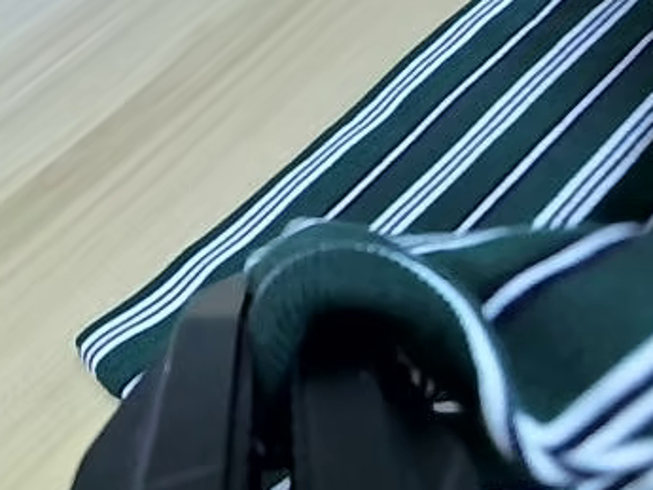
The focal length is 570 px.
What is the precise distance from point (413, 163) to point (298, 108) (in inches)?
2.24

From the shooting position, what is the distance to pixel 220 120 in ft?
0.758

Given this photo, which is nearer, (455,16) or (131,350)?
(131,350)

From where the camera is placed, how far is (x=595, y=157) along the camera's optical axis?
181 millimetres

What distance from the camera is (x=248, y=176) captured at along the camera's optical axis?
0.207 meters

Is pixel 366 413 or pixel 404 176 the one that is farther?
pixel 404 176

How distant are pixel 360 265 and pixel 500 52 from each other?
0.569 feet

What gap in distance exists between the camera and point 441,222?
0.177 meters

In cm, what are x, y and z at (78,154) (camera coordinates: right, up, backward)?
(-10.9, 4.0, -23.9)

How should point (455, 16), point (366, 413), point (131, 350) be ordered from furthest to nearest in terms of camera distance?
1. point (455, 16)
2. point (131, 350)
3. point (366, 413)

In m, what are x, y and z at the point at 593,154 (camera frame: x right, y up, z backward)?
(0.078, 0.027, -0.182)

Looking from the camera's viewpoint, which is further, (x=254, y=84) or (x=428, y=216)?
(x=254, y=84)

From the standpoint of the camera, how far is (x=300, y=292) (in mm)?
70

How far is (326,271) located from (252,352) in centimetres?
1.3

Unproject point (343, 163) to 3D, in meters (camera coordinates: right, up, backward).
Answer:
(0.006, 0.028, -0.200)

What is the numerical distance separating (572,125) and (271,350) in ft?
0.505

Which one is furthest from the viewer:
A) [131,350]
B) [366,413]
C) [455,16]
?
[455,16]

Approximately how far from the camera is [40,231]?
0.699 ft

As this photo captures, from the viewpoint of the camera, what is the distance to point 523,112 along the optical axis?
0.197 metres

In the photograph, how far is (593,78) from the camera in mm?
199

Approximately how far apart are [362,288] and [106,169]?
18.8 cm

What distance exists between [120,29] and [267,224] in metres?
0.181

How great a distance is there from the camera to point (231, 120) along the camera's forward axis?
0.751 ft
